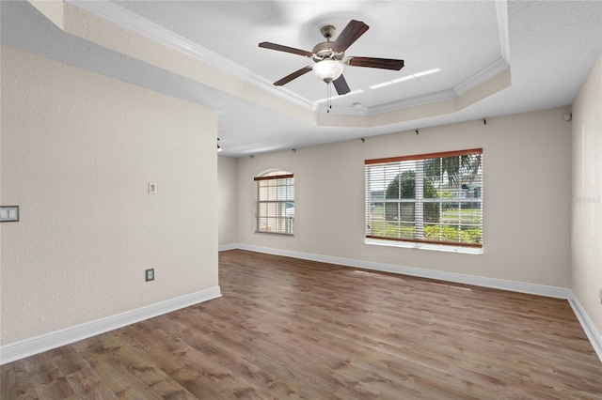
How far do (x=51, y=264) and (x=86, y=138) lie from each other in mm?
1149

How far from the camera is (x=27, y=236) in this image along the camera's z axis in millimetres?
2369

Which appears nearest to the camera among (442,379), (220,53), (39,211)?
(442,379)

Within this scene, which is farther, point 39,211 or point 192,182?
point 192,182

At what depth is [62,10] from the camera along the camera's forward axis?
2107mm

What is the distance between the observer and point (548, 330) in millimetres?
2793

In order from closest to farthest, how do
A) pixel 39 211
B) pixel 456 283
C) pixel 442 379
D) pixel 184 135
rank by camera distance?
pixel 442 379 < pixel 39 211 < pixel 184 135 < pixel 456 283

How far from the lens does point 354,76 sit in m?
3.53

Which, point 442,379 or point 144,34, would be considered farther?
point 144,34

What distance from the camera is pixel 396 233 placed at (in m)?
5.18

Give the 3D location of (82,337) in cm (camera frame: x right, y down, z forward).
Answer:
(-196, 124, 263)

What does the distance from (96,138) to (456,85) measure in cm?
418

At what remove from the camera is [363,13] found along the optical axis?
2.37m

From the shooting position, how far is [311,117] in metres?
4.64

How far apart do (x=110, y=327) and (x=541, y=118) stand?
18.4ft

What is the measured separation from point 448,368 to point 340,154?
4309mm

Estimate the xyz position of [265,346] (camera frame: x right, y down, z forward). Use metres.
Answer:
(-0.30, 1.25, 2.51)

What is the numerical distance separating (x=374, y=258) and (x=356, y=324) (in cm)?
254

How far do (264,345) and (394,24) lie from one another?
296 cm

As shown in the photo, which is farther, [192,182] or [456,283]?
[456,283]

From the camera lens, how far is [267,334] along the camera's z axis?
2730 millimetres

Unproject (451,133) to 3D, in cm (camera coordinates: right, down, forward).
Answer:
(236, -104, 459)

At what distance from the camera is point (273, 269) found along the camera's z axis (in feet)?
17.9
